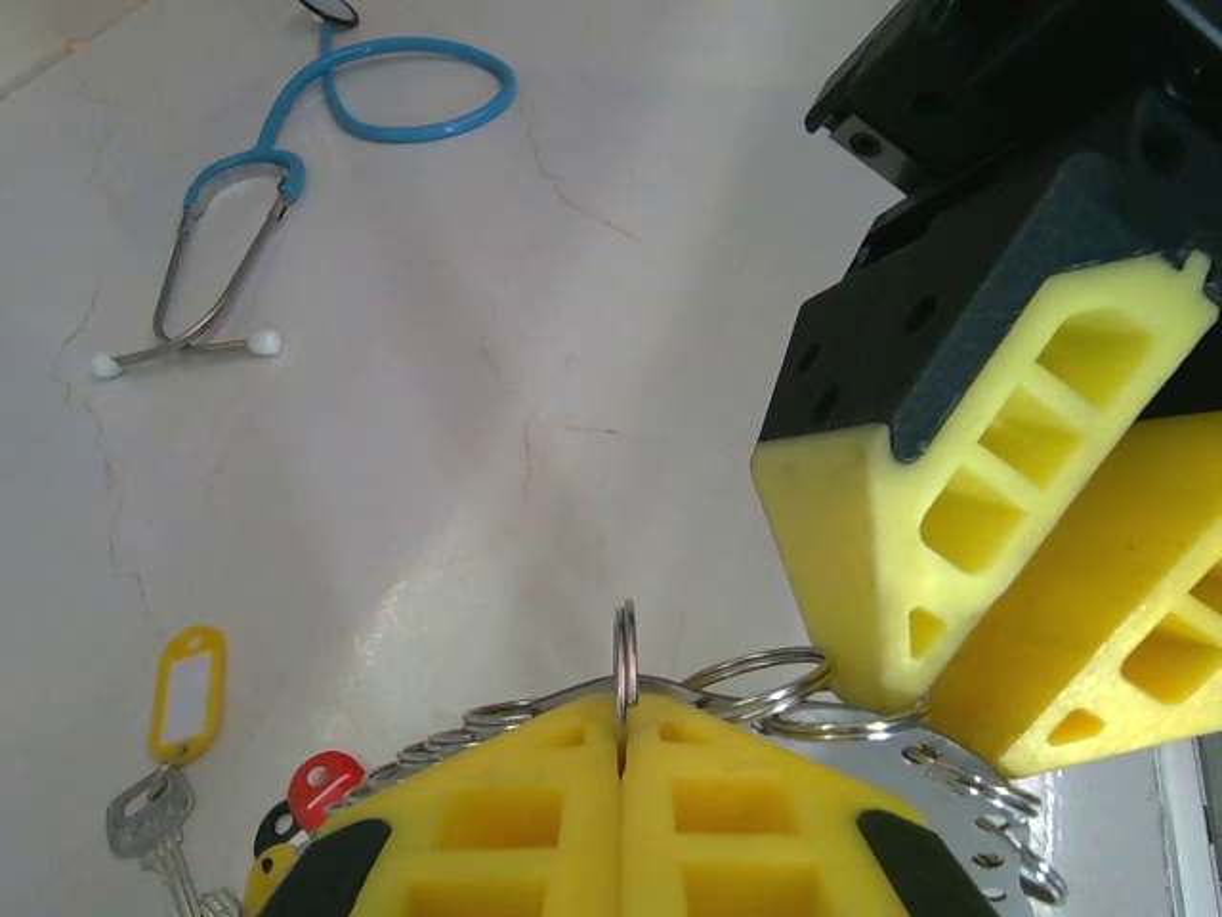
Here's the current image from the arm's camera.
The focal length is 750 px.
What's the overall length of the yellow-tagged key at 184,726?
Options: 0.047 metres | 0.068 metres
0.047 metres
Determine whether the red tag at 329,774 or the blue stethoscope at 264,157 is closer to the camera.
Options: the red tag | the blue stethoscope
the red tag
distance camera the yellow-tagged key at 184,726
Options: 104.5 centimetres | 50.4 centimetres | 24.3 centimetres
24.3 centimetres
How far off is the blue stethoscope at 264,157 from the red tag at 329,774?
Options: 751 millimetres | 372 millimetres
372 millimetres
